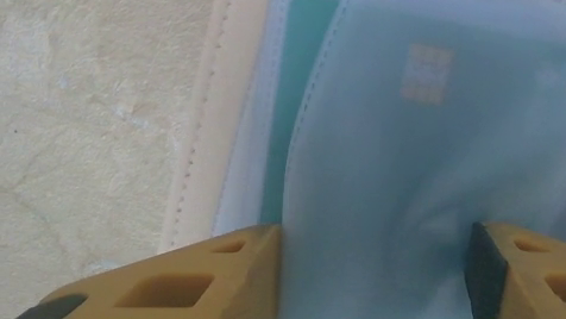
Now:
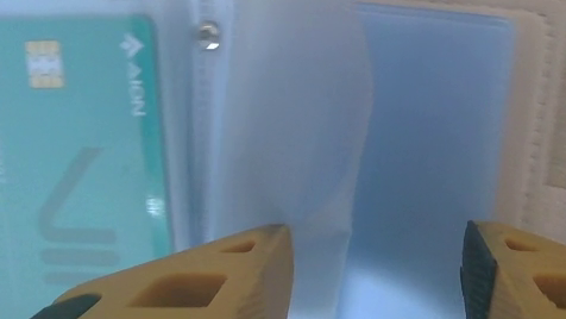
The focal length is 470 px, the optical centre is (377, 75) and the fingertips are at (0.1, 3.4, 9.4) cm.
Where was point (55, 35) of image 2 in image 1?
[452, 42]
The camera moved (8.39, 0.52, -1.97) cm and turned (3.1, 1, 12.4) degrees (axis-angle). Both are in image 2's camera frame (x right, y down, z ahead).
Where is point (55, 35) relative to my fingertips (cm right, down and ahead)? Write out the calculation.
Same point in image 1: (452, 42)
Lens distortion: small
Corrected for the turn = (452, 42) rotated by (-3.1, -1, -12.4) degrees = (437, 53)
Shift in x = 437 - 55 = 382 px
Pixels from centre = 437 - 377 = 60 px
Depth = (focal length × move right - pixels from centre × move ahead) / shift = (470 × 8.39 - 60 × (-1.97)) / 382 = (3943.3 - (-118.2)) / 382 = 4061.5 / 382 = 10.6 cm
Right of the camera = (x - centre x) × depth / focal length = (55 - 377) × 10.6 / 470 = -7.3 cm
Down from the camera = (y - centre y) × depth / focal length = (35 - 75) × 10.6 / 470 = -0.9 cm
Offset = (right, down, depth) - fingertips = (-7.3, -0.9, 10.6) - (0.1, 3.4, 9.4) = (-7.4, -4.3, 1.2) cm
Between the fingers? no
